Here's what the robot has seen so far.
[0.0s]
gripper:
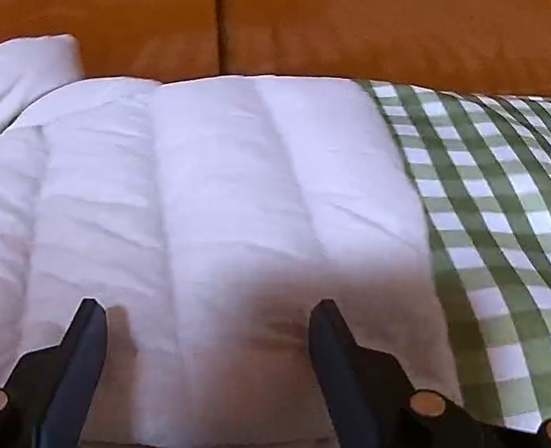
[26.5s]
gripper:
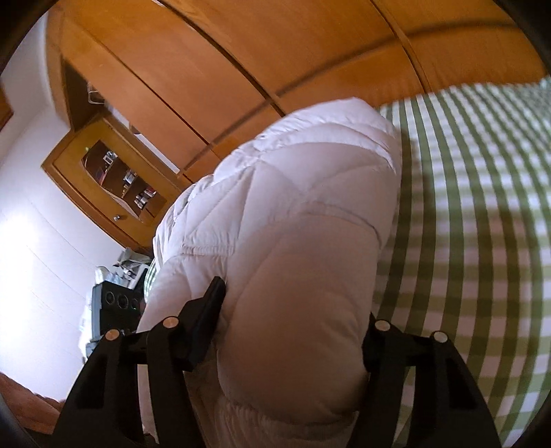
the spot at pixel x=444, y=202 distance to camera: 0.156 meters
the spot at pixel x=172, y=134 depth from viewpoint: 0.807 meters
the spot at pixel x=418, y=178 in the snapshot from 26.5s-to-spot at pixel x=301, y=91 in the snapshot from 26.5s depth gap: 0.242 meters
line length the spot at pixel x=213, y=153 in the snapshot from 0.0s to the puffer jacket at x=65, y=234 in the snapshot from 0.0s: 0.057 meters
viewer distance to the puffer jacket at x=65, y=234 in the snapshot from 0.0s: 0.143 meters
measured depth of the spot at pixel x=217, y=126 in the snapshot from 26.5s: 0.666 meters
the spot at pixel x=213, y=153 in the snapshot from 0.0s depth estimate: 0.164 meters
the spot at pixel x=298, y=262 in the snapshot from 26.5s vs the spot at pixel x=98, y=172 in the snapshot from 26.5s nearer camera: the spot at pixel x=298, y=262 in the snapshot from 26.5s
